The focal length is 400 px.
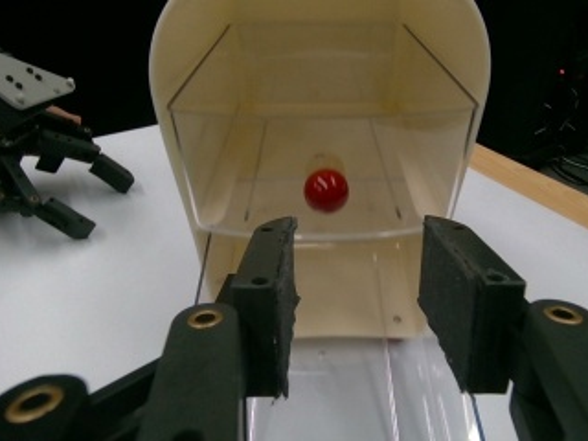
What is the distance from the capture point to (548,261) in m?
0.309

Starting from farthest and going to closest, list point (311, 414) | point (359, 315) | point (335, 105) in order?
point (335, 105)
point (359, 315)
point (311, 414)

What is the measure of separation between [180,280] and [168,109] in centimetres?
18.3

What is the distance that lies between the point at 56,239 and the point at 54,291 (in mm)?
66

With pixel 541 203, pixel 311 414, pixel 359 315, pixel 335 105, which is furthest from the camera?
pixel 541 203

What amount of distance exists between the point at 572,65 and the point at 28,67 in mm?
1951

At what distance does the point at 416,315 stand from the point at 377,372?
0.046 m

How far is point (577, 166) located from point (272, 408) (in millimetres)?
1944

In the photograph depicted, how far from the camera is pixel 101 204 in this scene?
0.400 meters

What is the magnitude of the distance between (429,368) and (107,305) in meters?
0.226

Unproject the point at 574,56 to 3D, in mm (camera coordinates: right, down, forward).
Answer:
(1171, -689, 1572)

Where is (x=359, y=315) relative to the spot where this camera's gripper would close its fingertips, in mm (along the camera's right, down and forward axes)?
(26, 57, 153)

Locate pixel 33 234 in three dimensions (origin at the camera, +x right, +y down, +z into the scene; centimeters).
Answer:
(-22.7, 1.2, 36.7)

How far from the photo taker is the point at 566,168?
1.660 meters

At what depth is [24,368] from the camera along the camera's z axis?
25.8cm

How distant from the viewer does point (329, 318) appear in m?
0.262

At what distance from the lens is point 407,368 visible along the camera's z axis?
24.2 centimetres

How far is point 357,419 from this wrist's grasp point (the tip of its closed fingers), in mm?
152

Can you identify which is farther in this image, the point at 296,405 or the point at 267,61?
the point at 267,61

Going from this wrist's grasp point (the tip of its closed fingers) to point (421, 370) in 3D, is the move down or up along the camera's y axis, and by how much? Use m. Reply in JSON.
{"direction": "down", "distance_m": 0.086}

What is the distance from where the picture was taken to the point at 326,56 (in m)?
0.290

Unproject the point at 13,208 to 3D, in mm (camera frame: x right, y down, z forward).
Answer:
(-218, -9, 327)

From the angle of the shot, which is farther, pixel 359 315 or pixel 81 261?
pixel 81 261

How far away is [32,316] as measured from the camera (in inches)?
11.49

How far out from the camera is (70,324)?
28.4 cm

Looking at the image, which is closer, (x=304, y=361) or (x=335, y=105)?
(x=304, y=361)

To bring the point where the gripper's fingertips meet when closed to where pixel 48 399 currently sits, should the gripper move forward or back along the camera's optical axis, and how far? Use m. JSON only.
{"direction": "back", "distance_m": 0.055}
